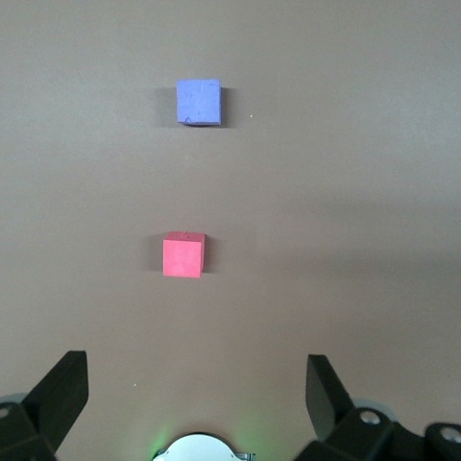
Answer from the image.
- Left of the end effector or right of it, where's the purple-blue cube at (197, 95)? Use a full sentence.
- Horizontally, the purple-blue cube at (197, 95) is offset from the gripper to the left.
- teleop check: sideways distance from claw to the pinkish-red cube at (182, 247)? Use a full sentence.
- Compared with the fingertips, the pinkish-red cube at (182, 247) sits off to the side by 0.049 m to the left.
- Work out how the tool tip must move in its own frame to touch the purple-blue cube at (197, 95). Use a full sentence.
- The TCP reaches the purple-blue cube at (197, 95) after a tool-frame translation of 0.024 m to the left, 0.228 m up and 0.387 m forward.
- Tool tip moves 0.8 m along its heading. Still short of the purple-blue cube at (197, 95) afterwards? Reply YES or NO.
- NO
